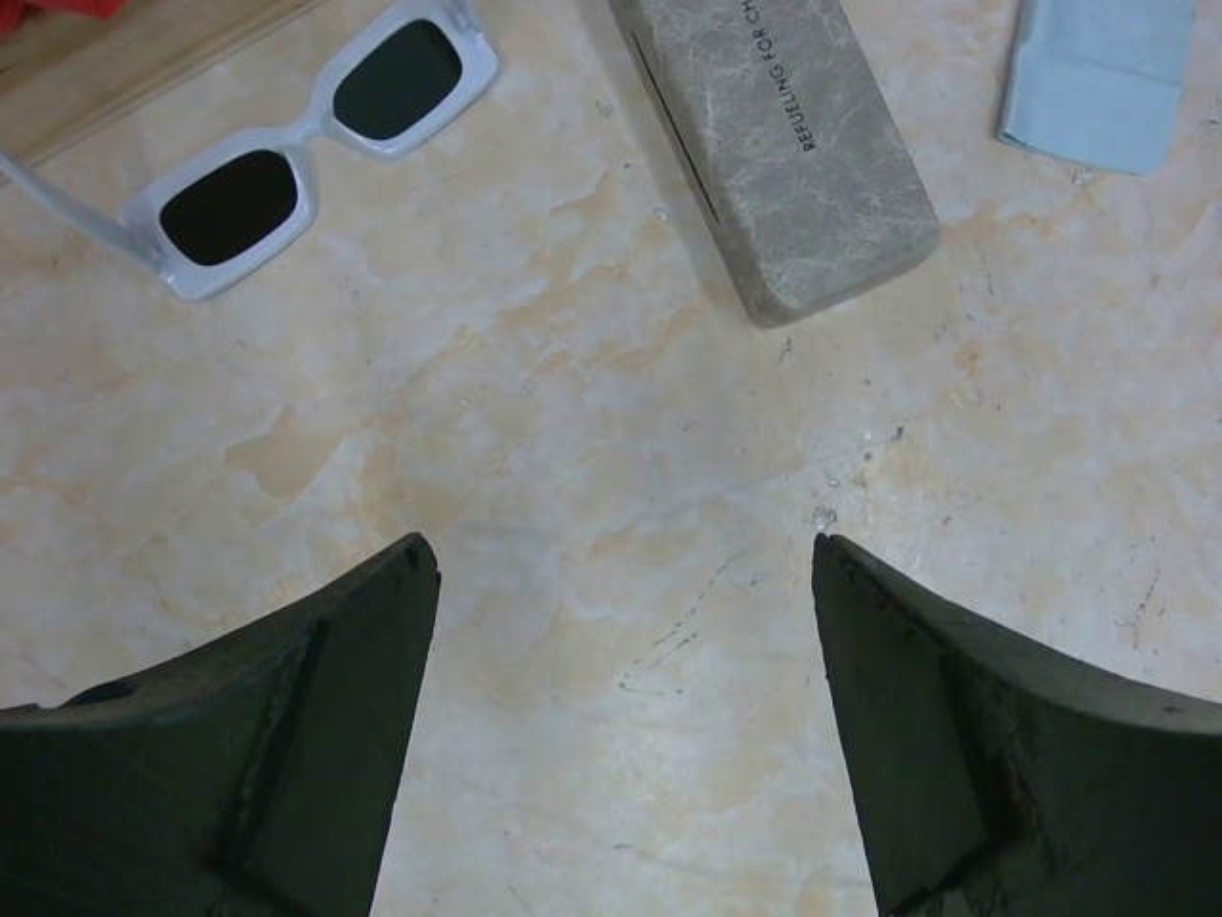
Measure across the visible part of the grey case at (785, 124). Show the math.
Physical size ≈ 6.9 cm
Opposite edges: (686, 169), (874, 85)
Apparent size = √((874 - 686)² + (169 - 85)²) = 206 px
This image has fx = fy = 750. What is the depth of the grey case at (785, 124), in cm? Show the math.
Depth = focal length × physical size / apparent size = 750 × 6.9 / 206 = 25.1 cm
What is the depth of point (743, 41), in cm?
25.1
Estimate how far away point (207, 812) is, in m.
0.069
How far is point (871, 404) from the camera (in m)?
0.283
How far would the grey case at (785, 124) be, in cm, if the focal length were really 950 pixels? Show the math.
Depth = focal length × physical size / apparent size = 950 × 6.9 / 206 = 31.8 cm
